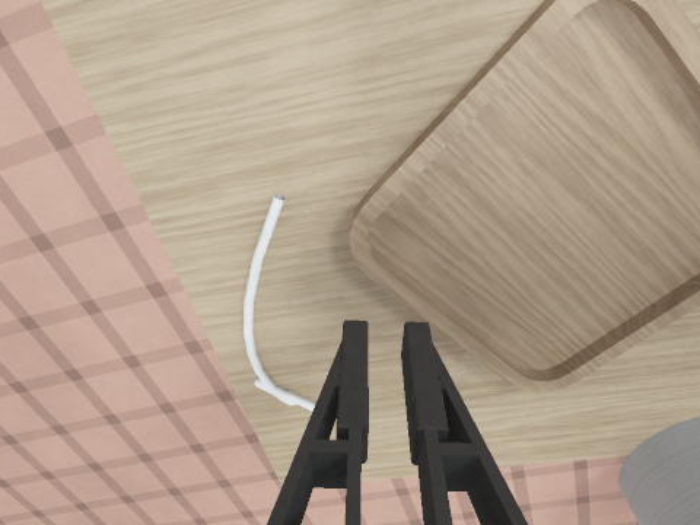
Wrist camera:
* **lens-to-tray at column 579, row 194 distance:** 16.4 cm
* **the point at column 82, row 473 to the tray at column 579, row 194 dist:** 33.4 cm
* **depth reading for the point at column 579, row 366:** 19.8 cm
